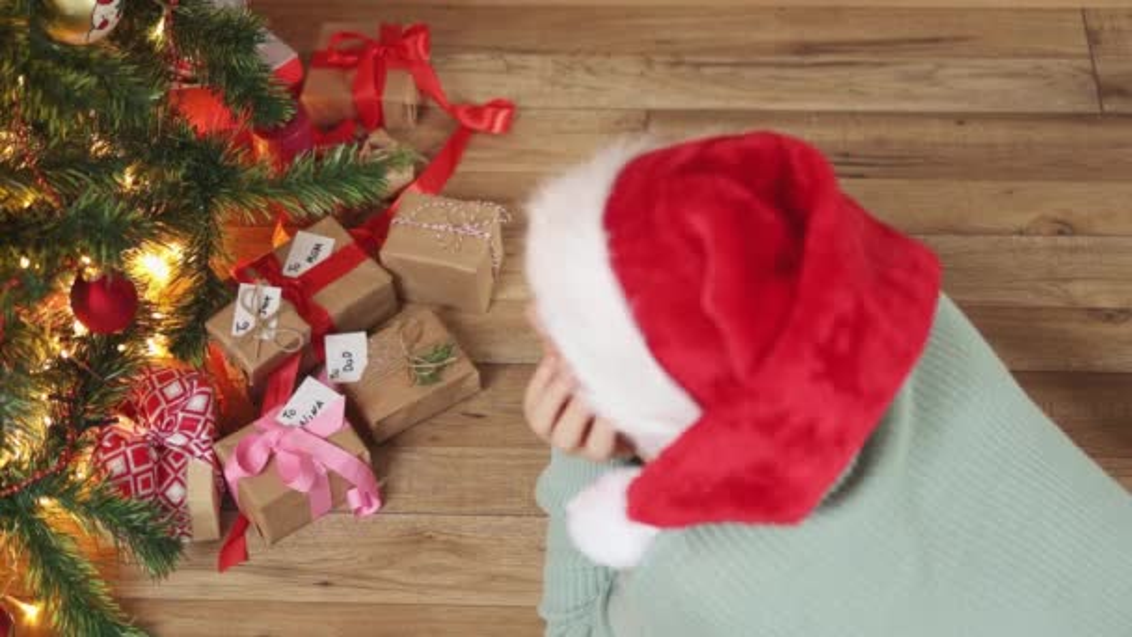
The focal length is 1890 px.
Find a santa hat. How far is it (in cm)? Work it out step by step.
Position in the image: (721, 326)
Edges: (721, 136), (725, 520)
Apparent size = sqrt((725 - 721)^2 + (520 - 136)^2) = 384 px
Actual size: about 27.3 cm
Distance = focal length * actual size / apparent size = 1890 * 27.3 / 384 = 134.4 cm
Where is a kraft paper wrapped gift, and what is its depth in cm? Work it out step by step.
Position in the image: (291, 328)
Edges: (228, 356), (382, 269)
Apparent size = sqrt((382 - 228)^2 + (356 - 269)^2) = 177 px
Actual size: about 18.9 cm
Distance = focal length * actual size / apparent size = 1890 * 18.9 / 177 = 201.8 cm
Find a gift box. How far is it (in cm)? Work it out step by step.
Position in the image: (302, 300)
Edges: (222, 349), (371, 259)
Apparent size = sqrt((371 - 222)^2 + (349 - 259)^2) = 174 px
Actual size: about 18.5 cm
Distance = focal length * actual size / apparent size = 1890 * 18.5 / 174 = 200.9 cm
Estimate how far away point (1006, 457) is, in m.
1.465
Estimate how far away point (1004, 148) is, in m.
2.189
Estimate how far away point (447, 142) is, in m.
2.207
